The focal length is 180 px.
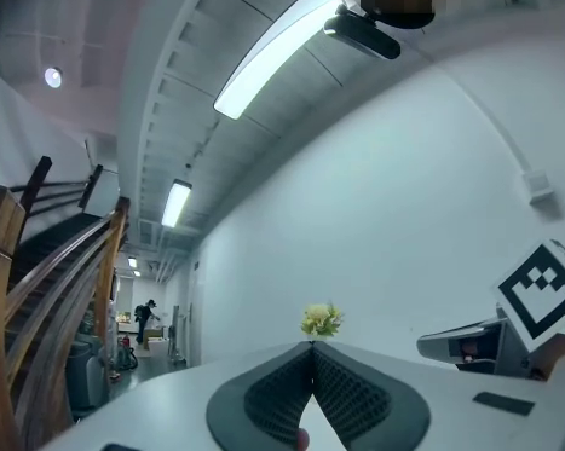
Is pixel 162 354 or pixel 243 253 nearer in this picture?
pixel 243 253

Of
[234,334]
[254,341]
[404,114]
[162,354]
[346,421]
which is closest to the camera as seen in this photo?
[346,421]

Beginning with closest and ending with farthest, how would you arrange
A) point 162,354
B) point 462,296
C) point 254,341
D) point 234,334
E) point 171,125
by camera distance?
point 462,296 → point 254,341 → point 234,334 → point 171,125 → point 162,354

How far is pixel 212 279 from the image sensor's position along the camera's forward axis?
2257 millimetres

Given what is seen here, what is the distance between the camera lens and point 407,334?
464 mm

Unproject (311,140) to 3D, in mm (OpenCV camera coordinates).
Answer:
(199, -630, 1303)

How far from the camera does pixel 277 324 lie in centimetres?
102.4

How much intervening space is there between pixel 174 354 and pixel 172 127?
3.99 m

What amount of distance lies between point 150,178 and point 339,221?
2.59m

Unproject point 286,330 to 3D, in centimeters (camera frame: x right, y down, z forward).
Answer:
(0.7, 60.9, 95.2)

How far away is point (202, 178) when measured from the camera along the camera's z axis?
2345 millimetres

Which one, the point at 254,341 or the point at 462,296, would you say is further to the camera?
the point at 254,341

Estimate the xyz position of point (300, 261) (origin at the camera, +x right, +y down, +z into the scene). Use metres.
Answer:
(0.101, 0.206, 1.018)

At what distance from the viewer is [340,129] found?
3.551ft

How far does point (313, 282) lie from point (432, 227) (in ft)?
1.98

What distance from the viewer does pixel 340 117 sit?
1.12m

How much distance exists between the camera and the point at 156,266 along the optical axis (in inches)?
182.81

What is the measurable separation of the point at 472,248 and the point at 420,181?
32.4cm

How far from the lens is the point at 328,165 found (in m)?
1.07

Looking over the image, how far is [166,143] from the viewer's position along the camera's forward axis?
1801 millimetres

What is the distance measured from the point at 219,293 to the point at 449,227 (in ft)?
6.89

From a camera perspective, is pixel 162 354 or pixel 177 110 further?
pixel 162 354

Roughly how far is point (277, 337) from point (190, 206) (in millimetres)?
2644
